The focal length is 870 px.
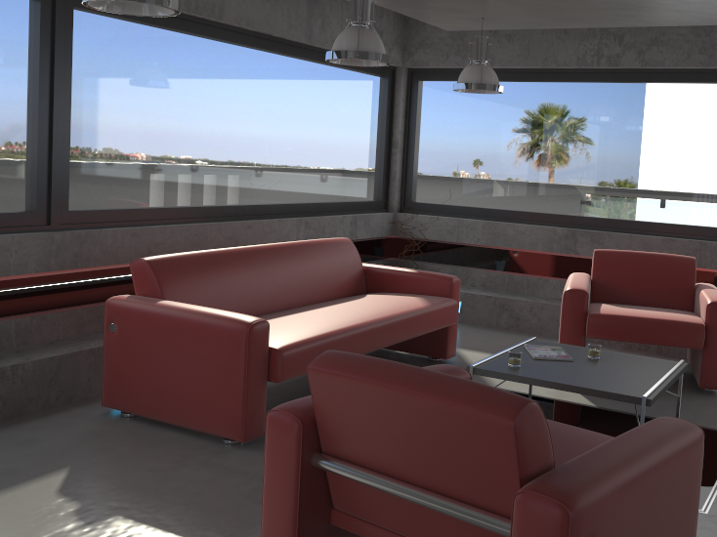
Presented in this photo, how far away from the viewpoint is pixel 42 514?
3641mm

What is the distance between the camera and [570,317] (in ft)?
20.4

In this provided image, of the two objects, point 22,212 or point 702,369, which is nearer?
point 22,212

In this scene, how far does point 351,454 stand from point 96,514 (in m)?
1.37

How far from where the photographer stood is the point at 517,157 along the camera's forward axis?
331 inches

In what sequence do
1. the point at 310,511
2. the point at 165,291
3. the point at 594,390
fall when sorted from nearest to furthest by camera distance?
the point at 310,511 → the point at 594,390 → the point at 165,291

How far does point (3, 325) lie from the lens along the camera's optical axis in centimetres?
508

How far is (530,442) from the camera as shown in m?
2.42

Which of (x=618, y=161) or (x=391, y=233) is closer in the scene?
(x=618, y=161)

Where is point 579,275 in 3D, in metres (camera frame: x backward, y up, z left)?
(-6.87, -0.06, -1.77)

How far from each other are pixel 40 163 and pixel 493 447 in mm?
3819

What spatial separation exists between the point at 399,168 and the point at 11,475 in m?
5.65

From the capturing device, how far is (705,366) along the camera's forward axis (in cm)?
601

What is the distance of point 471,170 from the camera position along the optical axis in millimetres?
8675

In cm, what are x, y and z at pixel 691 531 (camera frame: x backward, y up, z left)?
(-298, -91, -115)

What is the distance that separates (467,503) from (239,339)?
208cm

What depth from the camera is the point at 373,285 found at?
22.3 feet

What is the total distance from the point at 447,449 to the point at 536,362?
2451mm

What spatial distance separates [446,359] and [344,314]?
1479 millimetres

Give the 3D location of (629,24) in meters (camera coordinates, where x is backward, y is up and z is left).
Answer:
(-6.43, 1.85, -2.06)

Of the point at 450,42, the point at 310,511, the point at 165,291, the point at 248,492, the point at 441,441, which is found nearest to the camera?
the point at 441,441

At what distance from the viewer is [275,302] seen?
19.0 feet

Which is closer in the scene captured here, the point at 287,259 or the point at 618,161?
the point at 287,259
